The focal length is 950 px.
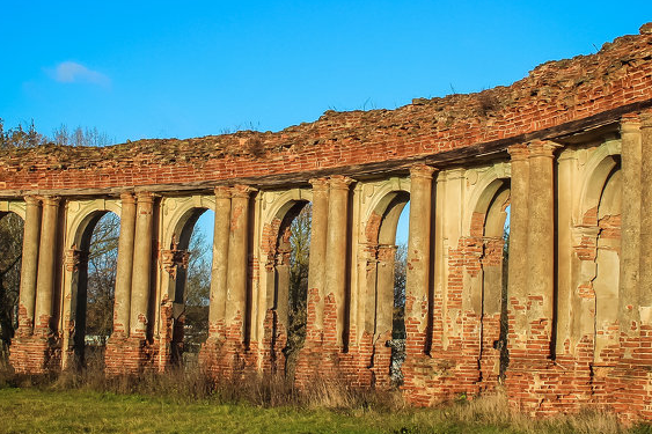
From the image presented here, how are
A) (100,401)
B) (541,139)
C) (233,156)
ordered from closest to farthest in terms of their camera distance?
(541,139), (100,401), (233,156)

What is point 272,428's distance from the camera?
14892 millimetres

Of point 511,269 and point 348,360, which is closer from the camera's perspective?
point 511,269

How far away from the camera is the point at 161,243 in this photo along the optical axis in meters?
26.3

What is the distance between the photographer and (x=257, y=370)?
915 inches

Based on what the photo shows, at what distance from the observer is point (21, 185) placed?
88.8 ft

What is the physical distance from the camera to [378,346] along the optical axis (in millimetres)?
21938

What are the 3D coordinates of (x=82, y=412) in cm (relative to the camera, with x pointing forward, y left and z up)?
(1760, 440, -353)

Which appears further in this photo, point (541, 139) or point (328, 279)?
point (328, 279)

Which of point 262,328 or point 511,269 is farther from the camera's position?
point 262,328

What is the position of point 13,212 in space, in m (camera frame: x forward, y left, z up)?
(27.94, 9.09, 0.15)

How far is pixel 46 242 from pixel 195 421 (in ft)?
40.4

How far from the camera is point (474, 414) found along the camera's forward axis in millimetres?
15728

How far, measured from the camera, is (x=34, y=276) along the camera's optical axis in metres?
27.0

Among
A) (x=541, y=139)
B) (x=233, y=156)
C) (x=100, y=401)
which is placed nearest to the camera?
(x=541, y=139)

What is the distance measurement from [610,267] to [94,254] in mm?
24069

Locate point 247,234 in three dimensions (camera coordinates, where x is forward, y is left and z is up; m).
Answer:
(24.08, 1.98, -0.42)

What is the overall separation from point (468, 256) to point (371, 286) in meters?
3.03

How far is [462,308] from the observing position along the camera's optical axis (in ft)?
64.4

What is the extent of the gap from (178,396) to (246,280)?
14.2 ft

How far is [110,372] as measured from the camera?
82.5 ft

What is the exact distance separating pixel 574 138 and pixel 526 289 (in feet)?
9.38

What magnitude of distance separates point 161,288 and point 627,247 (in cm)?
1463
